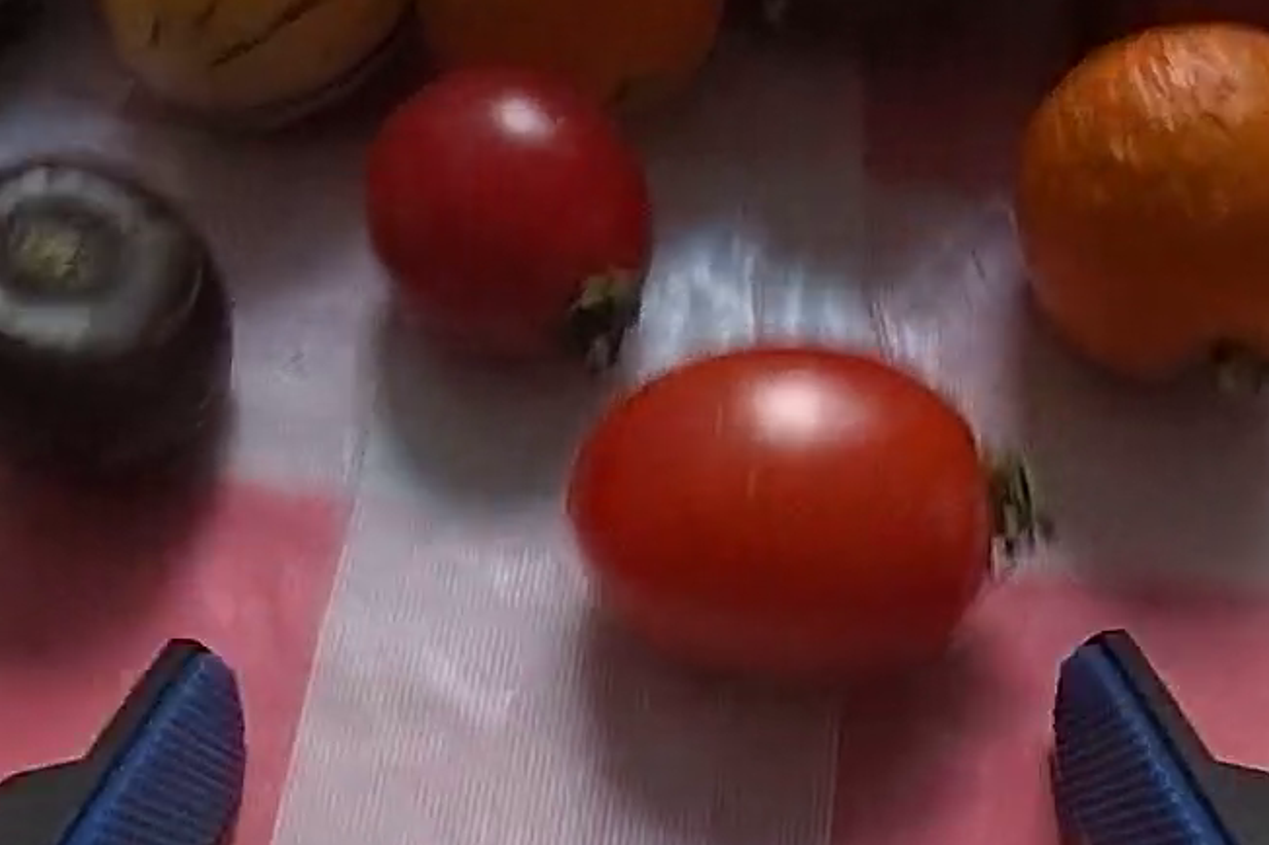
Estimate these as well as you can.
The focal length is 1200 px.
> Suppose a bug flipped the camera feed horizontally. Would the dark purple round fruit at pixel (61,302) then show up to the right or left of the red tomato at pixel (505,187)?
right
> A horizontal scan of the image sees the red tomato at pixel (505,187) before the dark purple round fruit at pixel (61,302). At which edge, right or left, does the scan finish?
left
